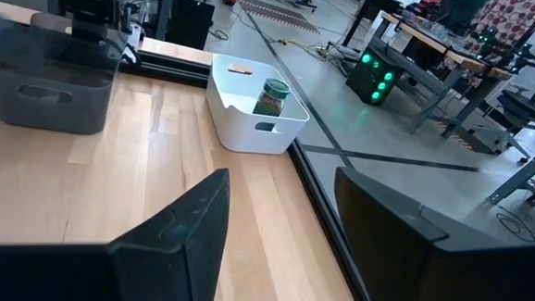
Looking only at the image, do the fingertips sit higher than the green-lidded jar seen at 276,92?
no
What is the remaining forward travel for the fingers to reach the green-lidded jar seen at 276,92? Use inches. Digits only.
14.4
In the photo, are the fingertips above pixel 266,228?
yes
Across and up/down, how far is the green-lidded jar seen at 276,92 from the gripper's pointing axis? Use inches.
right 1.1, down 1.8
